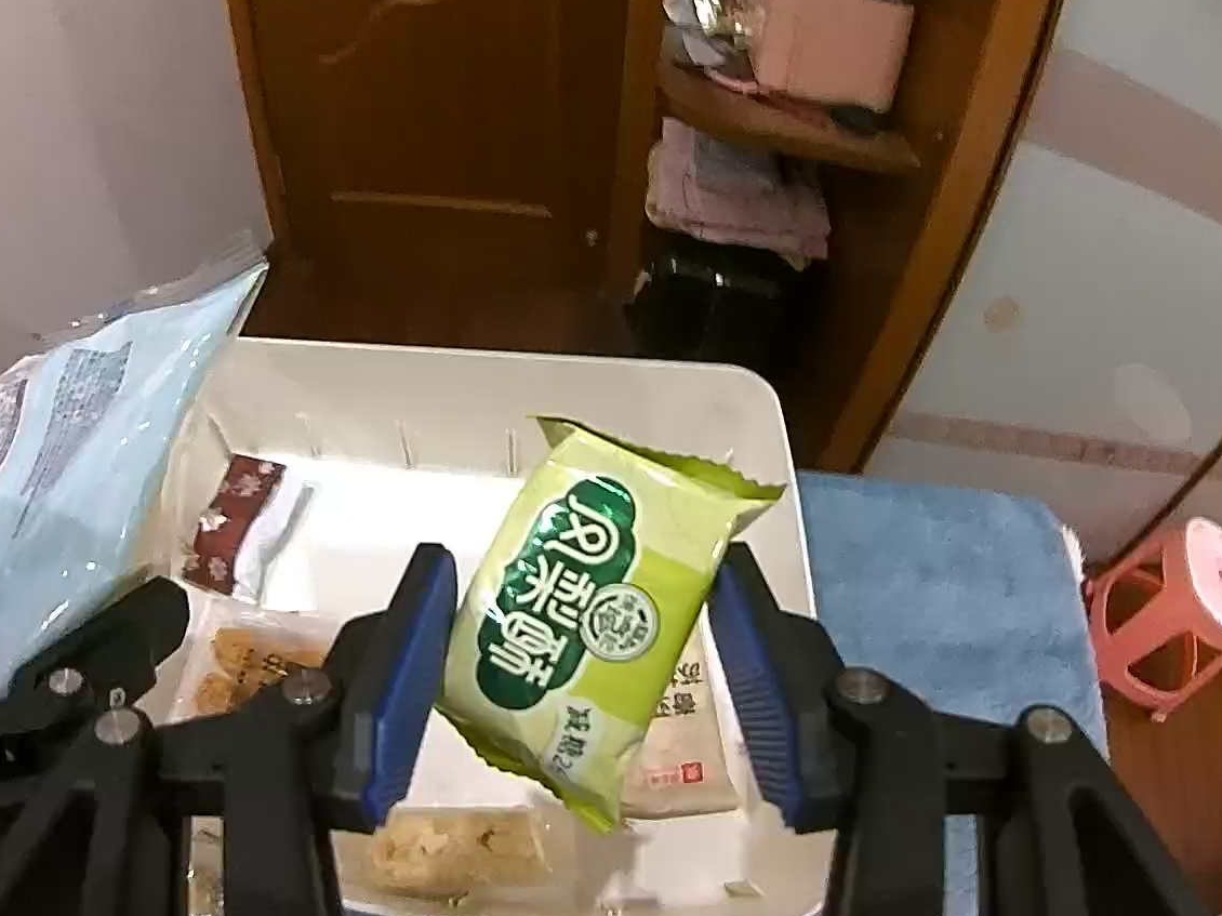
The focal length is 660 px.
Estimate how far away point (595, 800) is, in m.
0.104
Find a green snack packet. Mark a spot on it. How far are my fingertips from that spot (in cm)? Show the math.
Where the fingertips would meet: at (585, 568), depth ≈ 12.9 cm
Green snack packet: at (581, 605), depth ≈ 11.0 cm
Ahead = object depth - fingertip depth = 11.0 - 12.9 = -1.9 cm
Right of the fingertips ≈ -0.1 cm
Down from the fingertips ≈ 0.1 cm
Distance = √(ahead² + right² + down²) = √((-1.9)² + (-0.1)² + 0.1²) = 1.9 cm
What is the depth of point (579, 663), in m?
0.108
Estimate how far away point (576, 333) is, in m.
1.442
